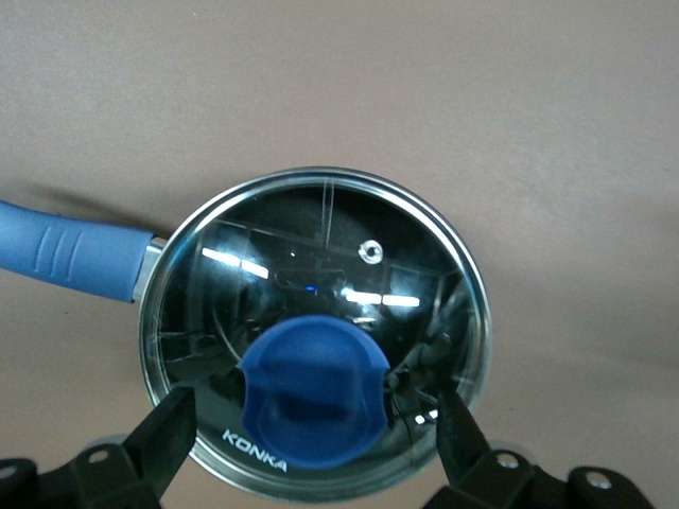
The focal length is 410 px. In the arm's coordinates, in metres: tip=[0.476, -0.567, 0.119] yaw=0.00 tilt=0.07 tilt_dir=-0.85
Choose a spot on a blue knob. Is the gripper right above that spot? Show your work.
Blue knob: at (312, 392)
Going straight down, the gripper lands at: (317, 414)
Gap right in the image ≈ -0.001 m
Gap up in the image ≈ 0.011 m
Image right, in the arm's axes = (cos(yaw), sin(yaw)) = (cos(0.00), sin(0.00)) = (1.000, 0.000)
Image up, in the arm's axes = (-sin(yaw), cos(yaw)) = (0.000, 1.000)
Move = gap right × image right + gap up × image up = -0.001 × (1.000, 0.000) + 0.011 × (0.000, 1.000) = (-0.001, 0.011) m
Goal = tip + move = (0.476, -0.567) + (-0.001, 0.011) = (0.475, -0.556) m
Length of the move = √((-0.001)² + 0.011²) = 0.011 m
Lined up (within 0.02 m)? 0.011 < 0.02, so yes
